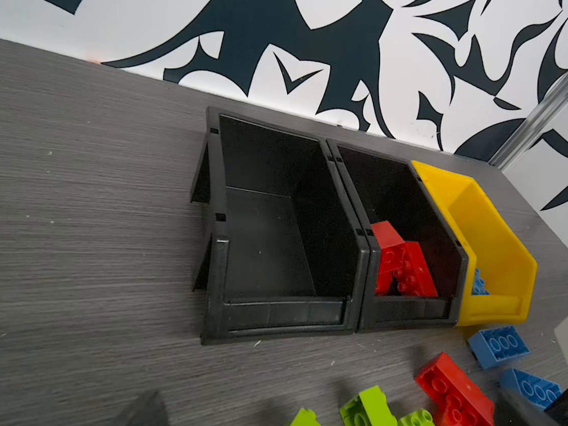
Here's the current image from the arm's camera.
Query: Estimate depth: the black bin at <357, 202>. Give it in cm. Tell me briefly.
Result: Relative to the camera, the black bin at <357, 202> sits at a depth of 30.2 cm.
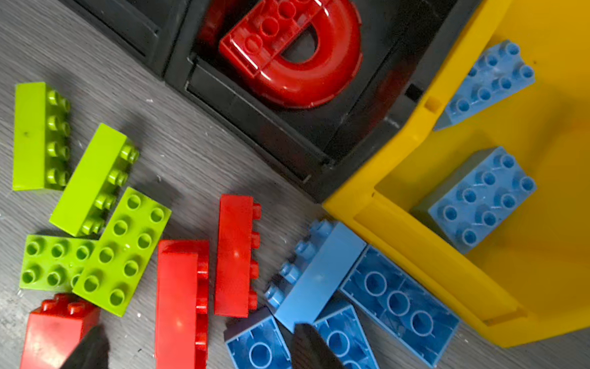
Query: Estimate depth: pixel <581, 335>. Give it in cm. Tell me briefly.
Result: Relative to the camera, pixel <581, 335> sits at a depth of 27.6 cm.
